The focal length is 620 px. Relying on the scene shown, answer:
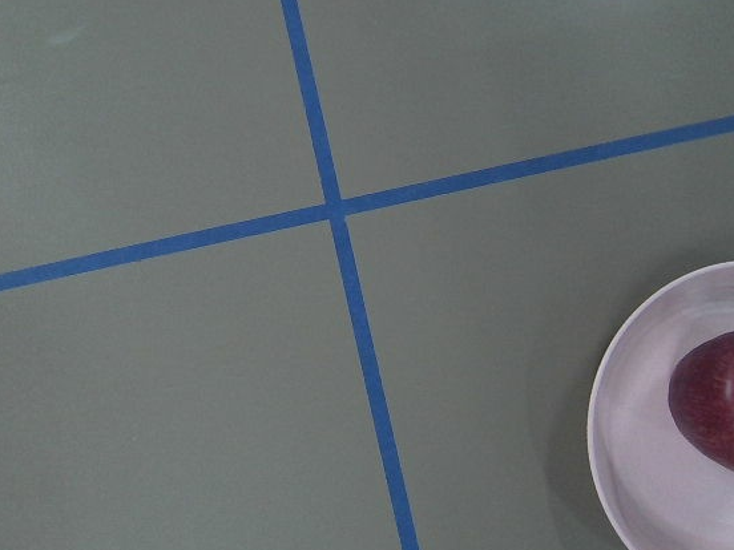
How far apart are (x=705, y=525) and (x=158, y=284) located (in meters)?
0.356

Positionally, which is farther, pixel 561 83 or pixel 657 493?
pixel 561 83

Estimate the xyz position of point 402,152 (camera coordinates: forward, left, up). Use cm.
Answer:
(38.2, -2.2, 7.6)

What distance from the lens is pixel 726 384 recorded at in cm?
30.8

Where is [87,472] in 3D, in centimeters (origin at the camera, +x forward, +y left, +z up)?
(36.6, 16.6, -11.7)

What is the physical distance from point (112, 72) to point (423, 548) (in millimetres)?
346

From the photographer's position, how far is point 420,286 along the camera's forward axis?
376 mm

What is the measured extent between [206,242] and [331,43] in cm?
14.6

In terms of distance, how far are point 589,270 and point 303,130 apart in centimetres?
19.6

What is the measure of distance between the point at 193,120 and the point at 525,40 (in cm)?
21.3

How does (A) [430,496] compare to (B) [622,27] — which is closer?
(A) [430,496]

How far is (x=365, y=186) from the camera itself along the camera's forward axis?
0.381 meters

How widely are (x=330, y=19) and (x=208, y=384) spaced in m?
0.238

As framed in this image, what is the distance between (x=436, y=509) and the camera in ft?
1.199

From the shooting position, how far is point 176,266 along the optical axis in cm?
37.6

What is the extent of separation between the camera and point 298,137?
38.3 cm

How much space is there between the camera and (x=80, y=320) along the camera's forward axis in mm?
373

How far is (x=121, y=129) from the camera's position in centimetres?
38.2

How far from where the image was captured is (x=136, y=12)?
388mm

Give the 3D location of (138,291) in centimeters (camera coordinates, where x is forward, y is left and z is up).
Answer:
(37.4, 13.8, -1.0)
